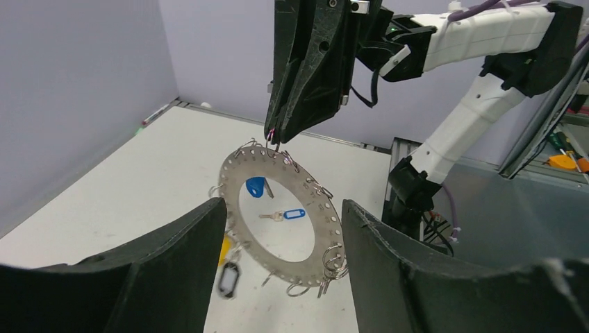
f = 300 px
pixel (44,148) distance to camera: 0.659 meters.
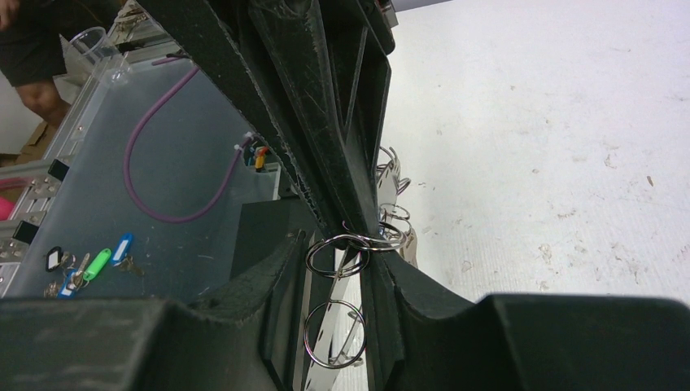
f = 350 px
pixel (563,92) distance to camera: 0.454 meters.
